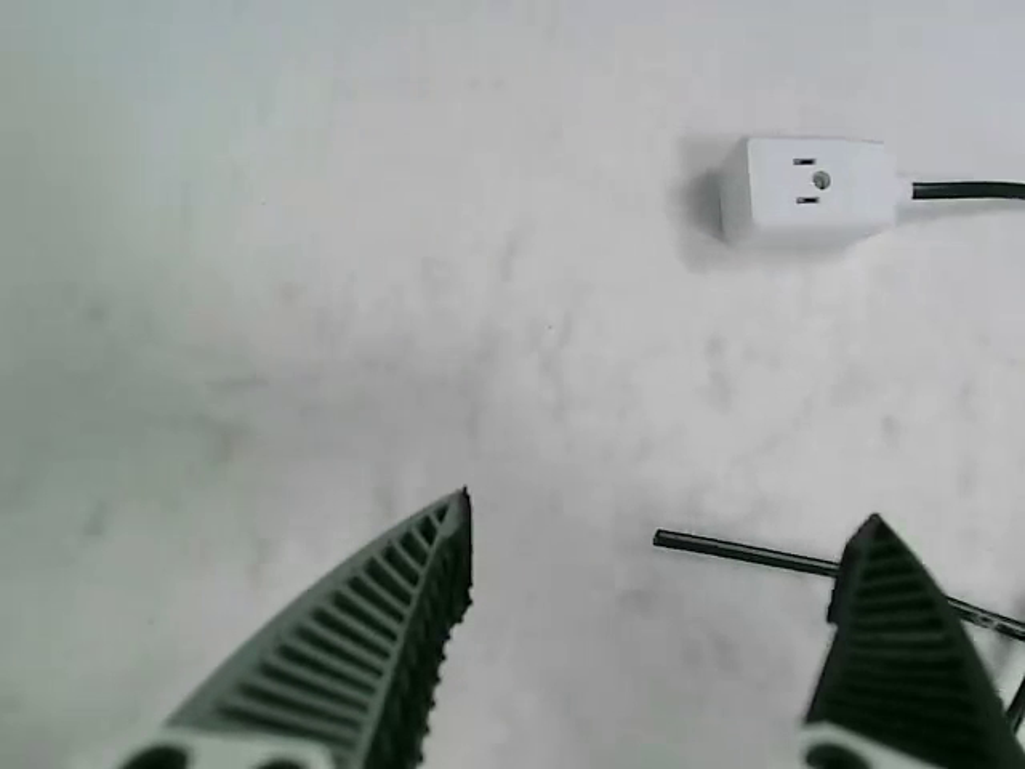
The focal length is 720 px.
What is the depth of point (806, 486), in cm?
22.6
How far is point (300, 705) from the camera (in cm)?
8.1
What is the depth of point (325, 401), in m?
0.22
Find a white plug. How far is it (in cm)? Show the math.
Position in the image: (791, 193)
Edge pixels: (721, 193), (908, 193)
Apparent size = 908 − 721 = 187 px
Real size ≈ 5.8 cm
Distance from the camera = focal length × real size / apparent size = 720 × 5.8 / 187 = 22.3 cm
